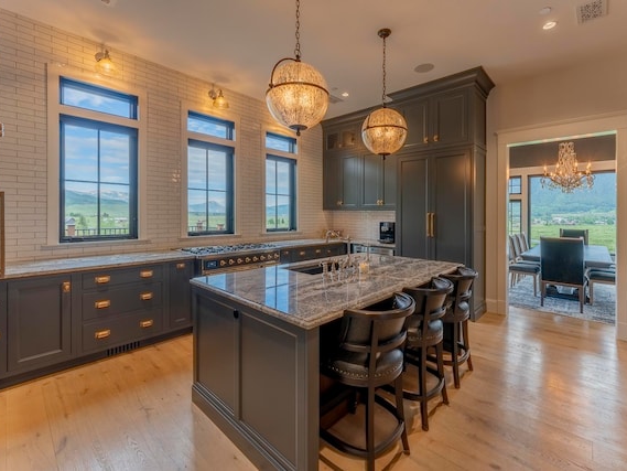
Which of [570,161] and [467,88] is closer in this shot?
[467,88]

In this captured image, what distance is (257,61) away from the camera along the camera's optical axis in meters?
3.78

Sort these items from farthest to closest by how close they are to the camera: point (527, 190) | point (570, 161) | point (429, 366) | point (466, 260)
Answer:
point (527, 190), point (570, 161), point (466, 260), point (429, 366)

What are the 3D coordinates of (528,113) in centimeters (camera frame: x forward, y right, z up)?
(403, 281, 160)

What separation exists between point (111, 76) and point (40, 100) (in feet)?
2.44

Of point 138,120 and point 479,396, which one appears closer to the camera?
point 479,396

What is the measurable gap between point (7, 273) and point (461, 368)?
3913 millimetres

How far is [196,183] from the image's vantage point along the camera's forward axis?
437 cm

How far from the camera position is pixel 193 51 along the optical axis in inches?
141

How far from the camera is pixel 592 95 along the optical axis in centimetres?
359

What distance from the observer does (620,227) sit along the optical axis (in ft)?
11.2

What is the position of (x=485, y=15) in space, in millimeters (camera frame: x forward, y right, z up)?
(2791, 1551, 1976)

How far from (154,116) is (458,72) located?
3.80m

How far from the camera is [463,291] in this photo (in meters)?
2.47

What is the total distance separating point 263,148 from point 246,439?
13.4 ft

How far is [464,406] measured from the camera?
7.45 ft

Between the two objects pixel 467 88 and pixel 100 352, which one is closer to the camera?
pixel 100 352

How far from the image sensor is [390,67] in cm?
382

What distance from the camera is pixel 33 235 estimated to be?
10.2ft

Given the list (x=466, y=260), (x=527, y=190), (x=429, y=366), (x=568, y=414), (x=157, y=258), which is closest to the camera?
(x=568, y=414)

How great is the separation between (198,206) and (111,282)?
5.35 ft

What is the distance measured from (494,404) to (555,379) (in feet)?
2.57

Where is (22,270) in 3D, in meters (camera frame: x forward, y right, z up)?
(2.66, -2.40, -0.29)
